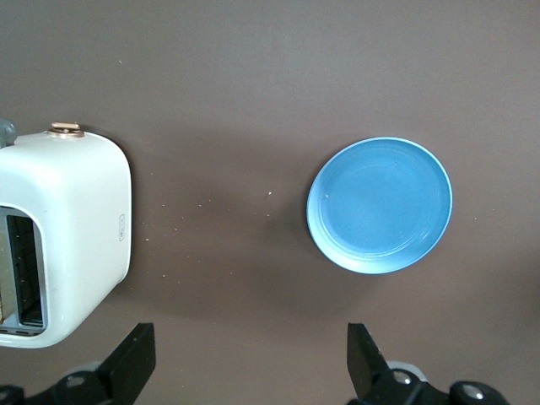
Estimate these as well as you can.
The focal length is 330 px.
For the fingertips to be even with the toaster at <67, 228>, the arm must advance 16.1 centimetres.
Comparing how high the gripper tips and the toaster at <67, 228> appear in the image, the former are lower.
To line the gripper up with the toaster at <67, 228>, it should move 19.4 centimetres to the left and 2.6 centimetres up.
